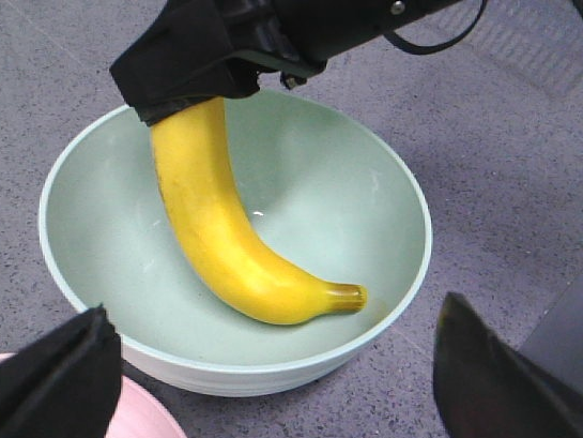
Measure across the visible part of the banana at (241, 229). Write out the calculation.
Actual span ≈ 13.3 cm
Edge pixels: (161, 121), (308, 319)
Span in the image = √((308 - 161)² + (319 - 121)²) = 247 px
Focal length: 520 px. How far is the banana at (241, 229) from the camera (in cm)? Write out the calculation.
Depth = focal length × actual span / span in the image = 520 × 13.3 / 247 = 28.0 cm
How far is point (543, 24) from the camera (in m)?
0.679
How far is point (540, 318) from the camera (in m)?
0.365
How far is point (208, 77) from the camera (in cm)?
23.0
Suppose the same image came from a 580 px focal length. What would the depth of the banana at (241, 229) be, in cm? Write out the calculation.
Depth = focal length × actual span / span in the image = 580 × 13.3 / 247 = 31.2 cm
